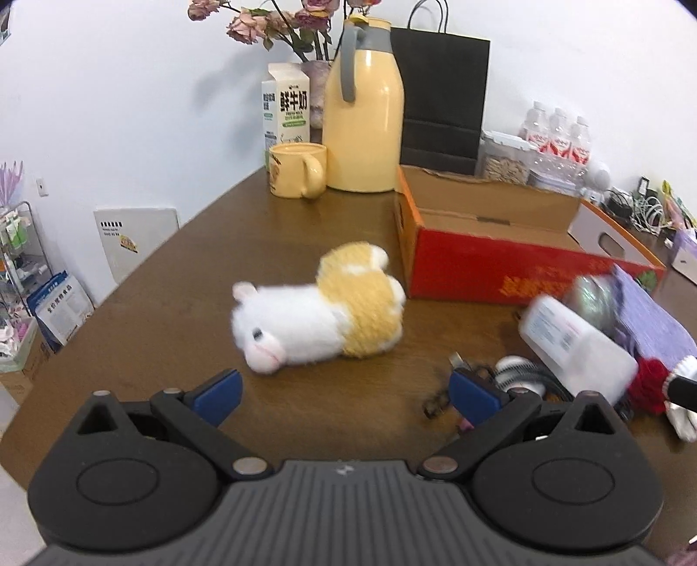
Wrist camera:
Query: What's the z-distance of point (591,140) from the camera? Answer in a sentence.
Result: Relative to the camera, point (591,140) sits at a depth of 59.4 cm.
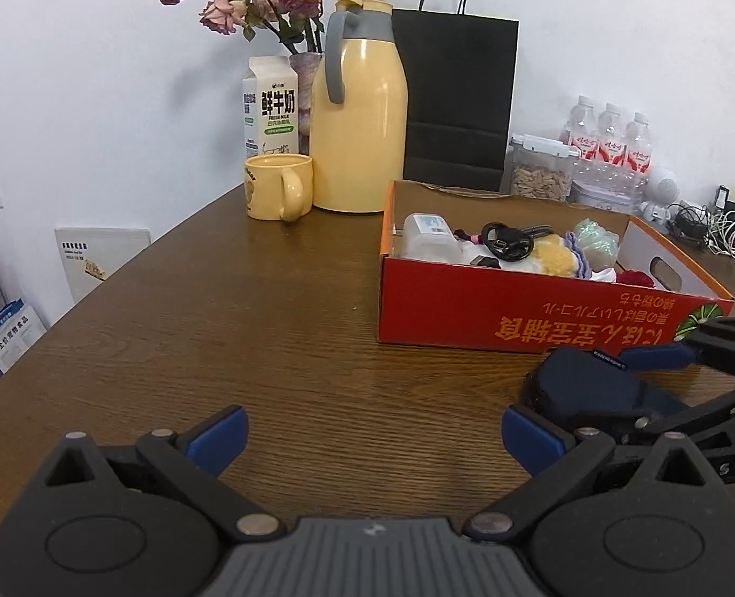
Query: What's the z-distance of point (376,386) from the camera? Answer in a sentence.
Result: Relative to the camera, point (376,386) sits at a depth of 25.9 cm.
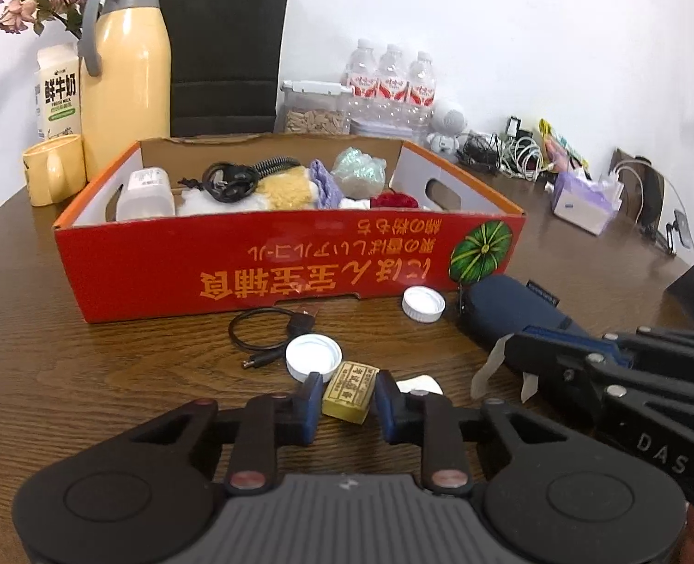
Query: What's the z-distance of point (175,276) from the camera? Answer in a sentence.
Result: Relative to the camera, point (175,276) sits at a depth of 18.2 cm.
